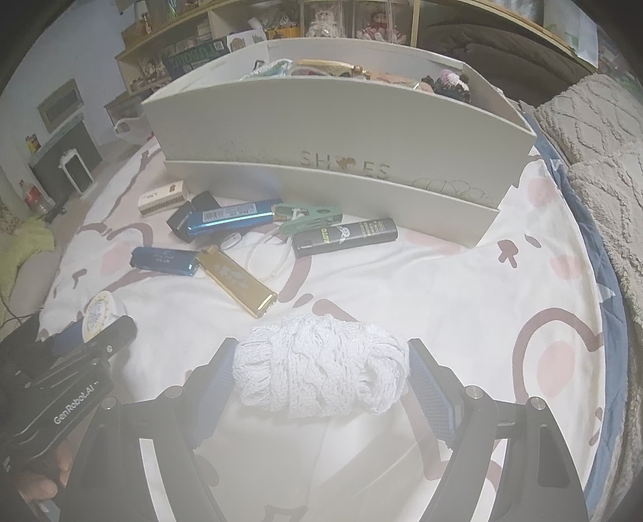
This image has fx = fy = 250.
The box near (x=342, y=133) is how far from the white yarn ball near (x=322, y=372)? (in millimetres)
Around 138 mm
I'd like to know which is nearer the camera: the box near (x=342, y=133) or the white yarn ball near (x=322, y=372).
The white yarn ball
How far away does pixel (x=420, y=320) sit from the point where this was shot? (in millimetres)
Around 151 mm
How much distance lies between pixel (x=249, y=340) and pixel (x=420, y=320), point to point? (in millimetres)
Around 106 mm
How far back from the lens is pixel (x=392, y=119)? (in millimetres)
Around 121 mm
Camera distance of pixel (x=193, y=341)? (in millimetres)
Around 147 mm
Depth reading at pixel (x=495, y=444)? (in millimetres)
Around 101 mm
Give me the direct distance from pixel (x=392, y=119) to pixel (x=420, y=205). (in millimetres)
Around 69 mm
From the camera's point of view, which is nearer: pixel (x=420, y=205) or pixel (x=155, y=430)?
Pixel (x=155, y=430)
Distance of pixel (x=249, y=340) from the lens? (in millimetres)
Around 101 mm
